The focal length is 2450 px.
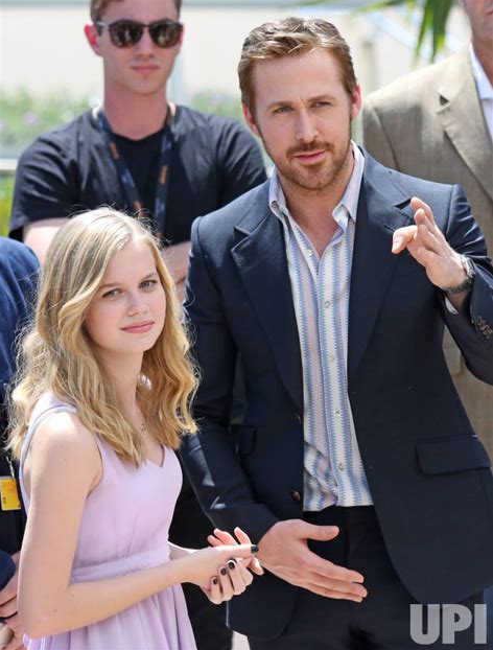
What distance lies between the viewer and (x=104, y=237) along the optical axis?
18.2 feet

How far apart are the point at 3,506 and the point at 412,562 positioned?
109 cm

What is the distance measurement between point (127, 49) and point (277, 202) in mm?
2166

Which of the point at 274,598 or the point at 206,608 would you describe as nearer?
the point at 274,598

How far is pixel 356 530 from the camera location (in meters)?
6.06

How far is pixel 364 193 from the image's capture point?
20.1ft

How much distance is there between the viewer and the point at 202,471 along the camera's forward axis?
6262 millimetres

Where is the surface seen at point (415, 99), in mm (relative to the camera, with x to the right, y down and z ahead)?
(555, -741, 8063)

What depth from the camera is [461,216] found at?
6.05 m

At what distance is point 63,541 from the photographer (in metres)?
5.06

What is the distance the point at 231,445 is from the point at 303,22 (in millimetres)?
1120

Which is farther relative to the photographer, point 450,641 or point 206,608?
point 206,608

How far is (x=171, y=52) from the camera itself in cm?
841

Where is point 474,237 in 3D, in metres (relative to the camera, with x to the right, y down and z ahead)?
(0.56, -0.21, 6.02)

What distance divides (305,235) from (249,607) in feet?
3.12

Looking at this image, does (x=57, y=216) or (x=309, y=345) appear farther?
(x=57, y=216)

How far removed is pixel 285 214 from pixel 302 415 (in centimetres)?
53

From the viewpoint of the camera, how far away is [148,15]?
828 centimetres

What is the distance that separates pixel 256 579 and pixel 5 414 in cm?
79

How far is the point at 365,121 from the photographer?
8.10 meters

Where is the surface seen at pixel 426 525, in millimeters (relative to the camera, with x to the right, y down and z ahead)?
(440, 488, 5980)
